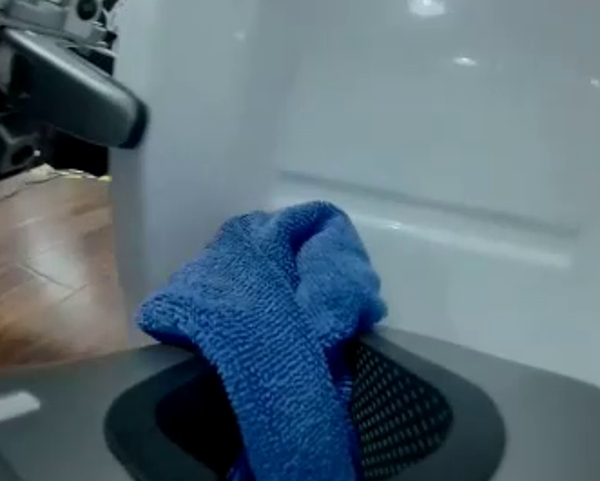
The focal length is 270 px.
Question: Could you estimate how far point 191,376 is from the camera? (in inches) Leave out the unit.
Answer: 2.8

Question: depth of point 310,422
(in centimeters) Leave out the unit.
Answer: 8.2

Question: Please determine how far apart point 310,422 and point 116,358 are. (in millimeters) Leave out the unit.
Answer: 62

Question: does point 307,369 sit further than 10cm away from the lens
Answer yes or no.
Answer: No.

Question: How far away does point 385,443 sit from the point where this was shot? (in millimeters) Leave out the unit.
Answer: 81

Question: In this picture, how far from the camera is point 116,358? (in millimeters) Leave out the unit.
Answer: 73

